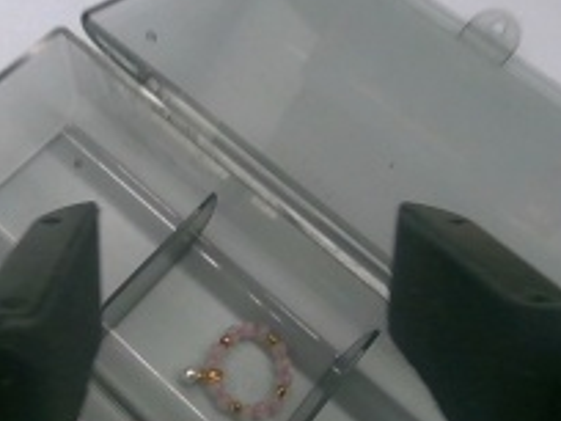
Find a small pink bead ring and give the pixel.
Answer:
[240, 370]

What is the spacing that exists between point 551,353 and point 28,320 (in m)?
0.060

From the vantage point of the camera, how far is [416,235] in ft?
0.311

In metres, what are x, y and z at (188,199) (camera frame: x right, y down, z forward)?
(-0.031, -0.004, 0.194)

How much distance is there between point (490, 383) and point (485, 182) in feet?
0.493

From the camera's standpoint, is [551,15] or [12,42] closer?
[12,42]

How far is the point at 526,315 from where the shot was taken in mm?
75

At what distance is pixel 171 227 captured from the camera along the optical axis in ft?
0.628

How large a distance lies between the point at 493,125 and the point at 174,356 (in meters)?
0.141

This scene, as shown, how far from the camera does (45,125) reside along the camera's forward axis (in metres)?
0.185

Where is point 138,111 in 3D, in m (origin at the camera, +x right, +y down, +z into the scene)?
(-0.041, -0.029, 0.169)

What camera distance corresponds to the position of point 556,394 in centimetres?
7.7

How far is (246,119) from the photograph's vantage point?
21.3cm

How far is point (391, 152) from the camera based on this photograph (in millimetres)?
218

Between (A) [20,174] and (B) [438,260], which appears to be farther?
(A) [20,174]

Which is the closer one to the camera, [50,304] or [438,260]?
[50,304]

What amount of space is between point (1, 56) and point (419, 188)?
0.156 metres

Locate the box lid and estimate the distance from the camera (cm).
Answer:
(427,111), 22.7 cm

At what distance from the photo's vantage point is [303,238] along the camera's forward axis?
0.162 meters
